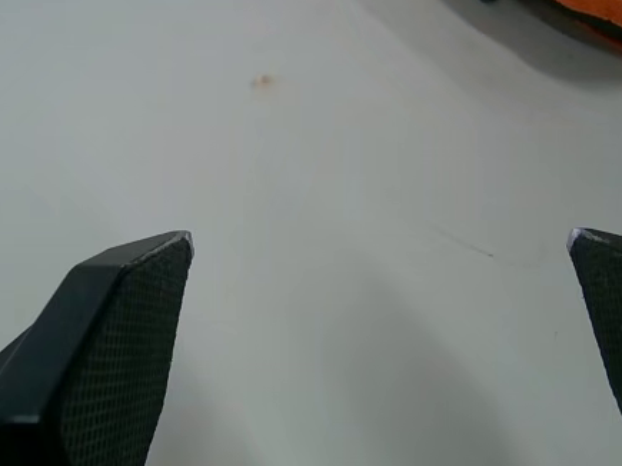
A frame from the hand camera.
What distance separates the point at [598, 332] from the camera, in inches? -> 3.6 inches or so.
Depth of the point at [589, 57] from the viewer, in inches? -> Somewhere near 8.4 inches.
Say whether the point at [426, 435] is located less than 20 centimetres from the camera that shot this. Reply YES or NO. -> YES.
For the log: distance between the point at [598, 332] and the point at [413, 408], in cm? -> 5.9 centimetres or so.
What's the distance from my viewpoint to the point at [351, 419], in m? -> It's about 0.138 metres away.
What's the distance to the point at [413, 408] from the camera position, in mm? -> Estimated at 139 millimetres.
